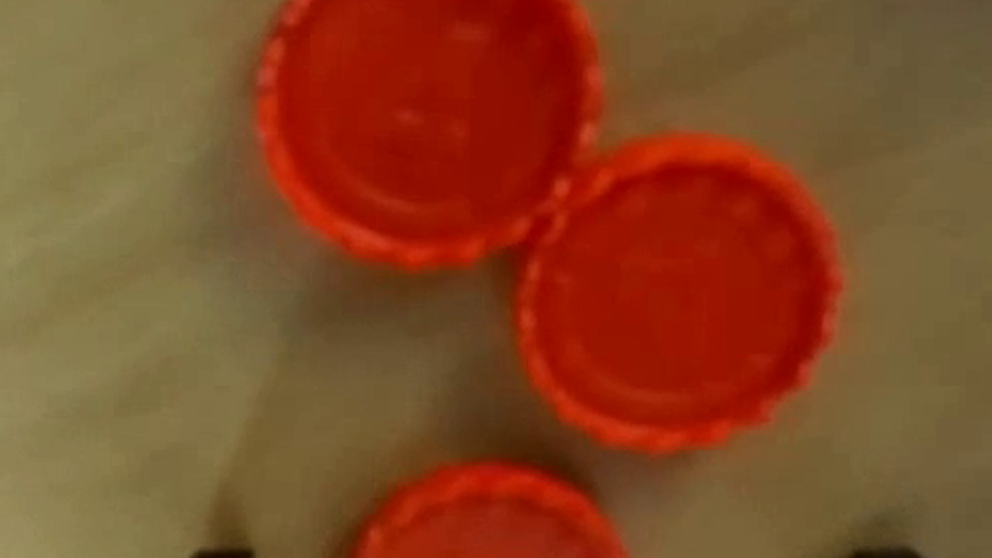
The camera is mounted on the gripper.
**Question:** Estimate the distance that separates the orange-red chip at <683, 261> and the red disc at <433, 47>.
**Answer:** 0.032 metres.

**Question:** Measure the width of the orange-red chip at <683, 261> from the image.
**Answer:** 0.030 metres.

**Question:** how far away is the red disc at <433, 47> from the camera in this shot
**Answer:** 0.134 metres.

